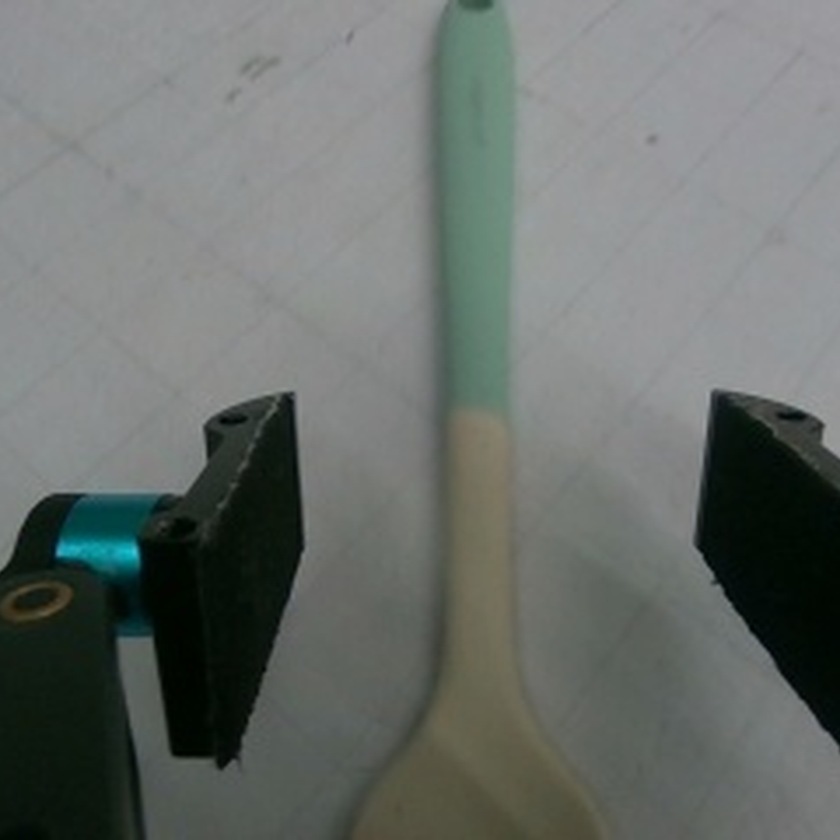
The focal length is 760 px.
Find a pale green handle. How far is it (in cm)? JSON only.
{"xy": [477, 78], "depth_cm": 15.9}
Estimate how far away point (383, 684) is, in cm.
10.6
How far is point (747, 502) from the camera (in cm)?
8.6
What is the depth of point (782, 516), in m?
0.079
